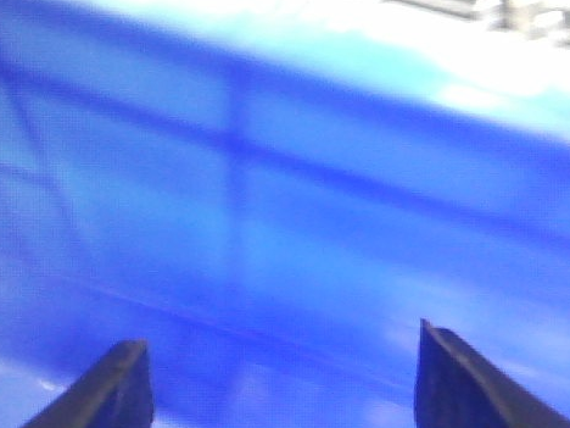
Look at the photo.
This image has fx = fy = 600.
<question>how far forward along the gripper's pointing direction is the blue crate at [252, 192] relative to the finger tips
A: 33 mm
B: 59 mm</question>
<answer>B: 59 mm</answer>
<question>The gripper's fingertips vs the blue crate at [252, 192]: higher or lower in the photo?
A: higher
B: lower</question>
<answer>B: lower</answer>
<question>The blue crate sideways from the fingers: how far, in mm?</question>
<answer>left by 9 mm</answer>
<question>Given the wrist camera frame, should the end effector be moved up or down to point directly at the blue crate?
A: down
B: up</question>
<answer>B: up</answer>
